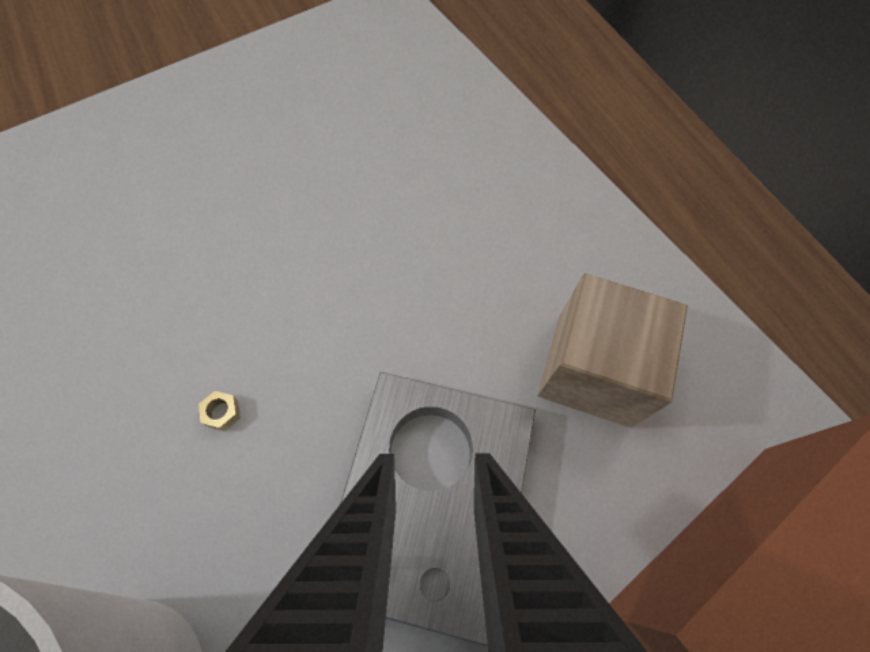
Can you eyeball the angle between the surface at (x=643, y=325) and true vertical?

90 degrees

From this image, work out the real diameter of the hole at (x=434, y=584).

1.0 cm

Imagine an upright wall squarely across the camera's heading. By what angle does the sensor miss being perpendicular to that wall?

24 degrees

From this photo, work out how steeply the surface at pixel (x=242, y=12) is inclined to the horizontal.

0 degrees

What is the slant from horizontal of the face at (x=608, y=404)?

90 degrees

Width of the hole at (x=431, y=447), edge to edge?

3.0 cm

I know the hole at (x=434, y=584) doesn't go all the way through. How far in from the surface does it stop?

0.4 cm

